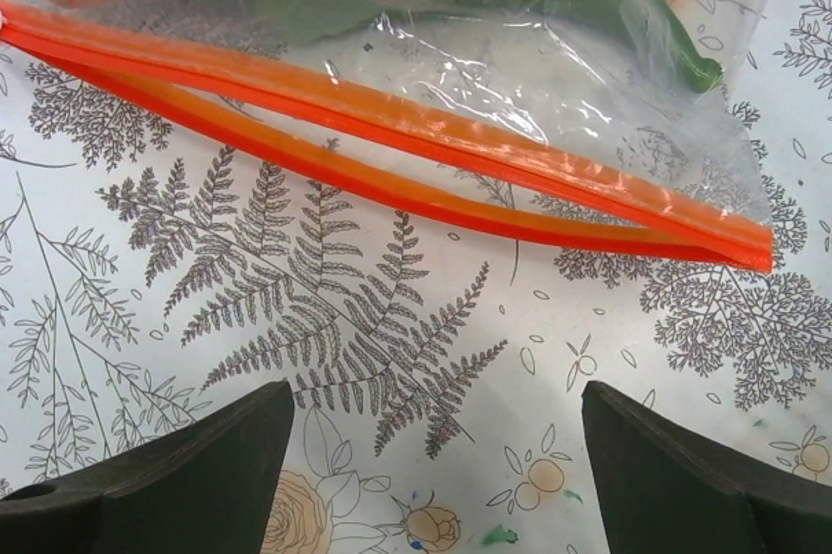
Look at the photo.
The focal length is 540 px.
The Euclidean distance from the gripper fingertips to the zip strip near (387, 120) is 7.3 centimeters.
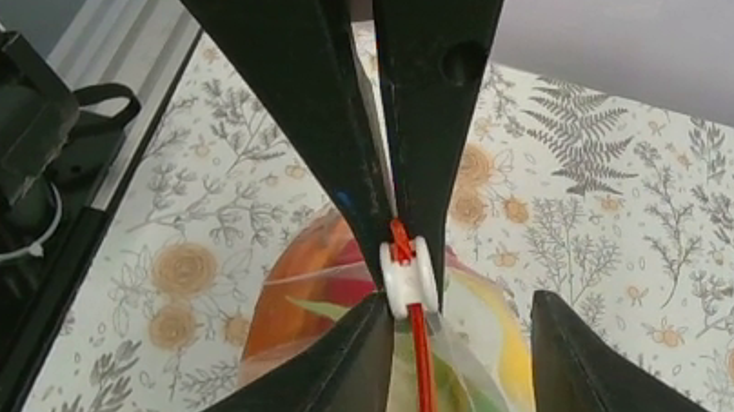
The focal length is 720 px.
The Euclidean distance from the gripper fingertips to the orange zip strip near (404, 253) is 1.7 centimeters.
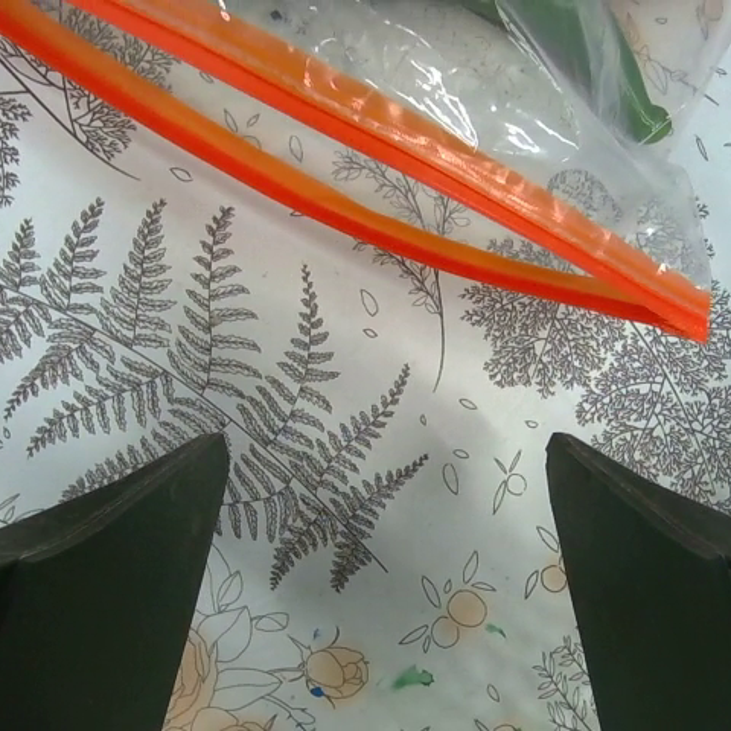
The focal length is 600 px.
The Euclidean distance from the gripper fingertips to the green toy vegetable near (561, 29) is 14.1 centimeters.
